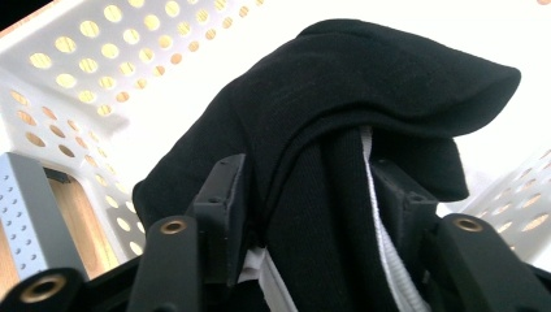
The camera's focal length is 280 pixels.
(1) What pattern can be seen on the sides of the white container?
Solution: Rows of round or oval holes.
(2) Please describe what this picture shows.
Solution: A robotic gripper with two dark fingers is holding a piece of black fabric with a light-coloured edge over a white basket with perforated sides.
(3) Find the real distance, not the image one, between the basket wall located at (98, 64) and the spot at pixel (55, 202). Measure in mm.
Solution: 97
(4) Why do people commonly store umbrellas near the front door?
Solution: It makes them easy to take when leaving the house in wet weather.
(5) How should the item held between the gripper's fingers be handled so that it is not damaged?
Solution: Grip it gently, without tugging.
